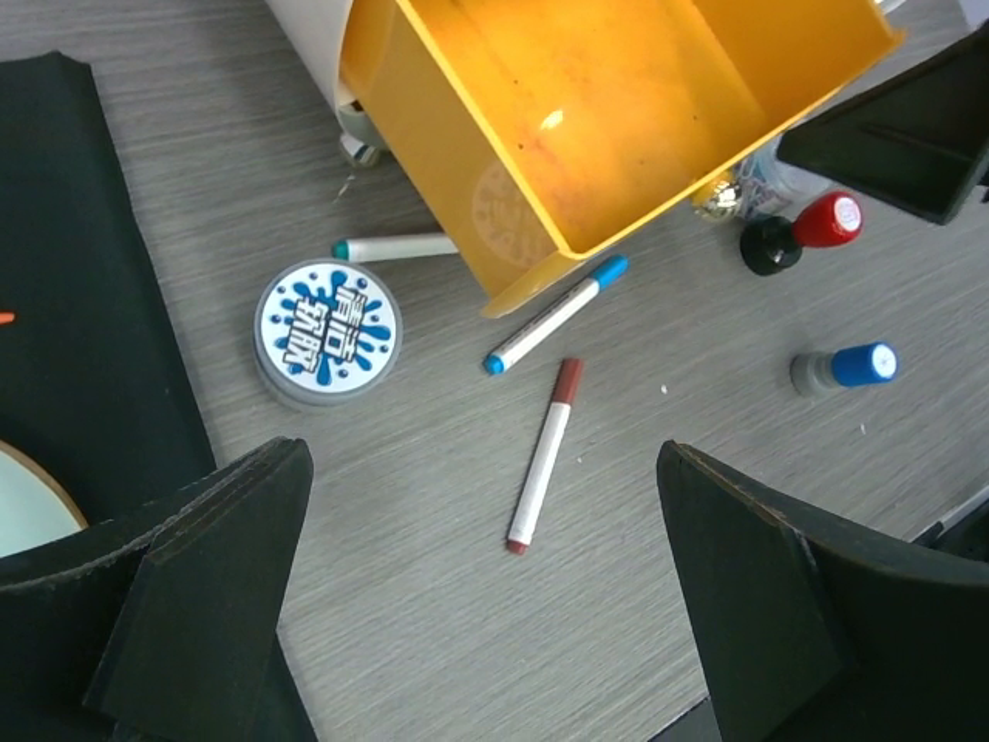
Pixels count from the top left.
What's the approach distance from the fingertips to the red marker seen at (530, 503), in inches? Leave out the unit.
3.4
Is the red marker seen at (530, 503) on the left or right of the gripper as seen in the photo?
right
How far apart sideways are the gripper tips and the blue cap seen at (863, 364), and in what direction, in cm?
right: 24.9
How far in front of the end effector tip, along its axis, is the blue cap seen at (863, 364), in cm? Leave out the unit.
17.8
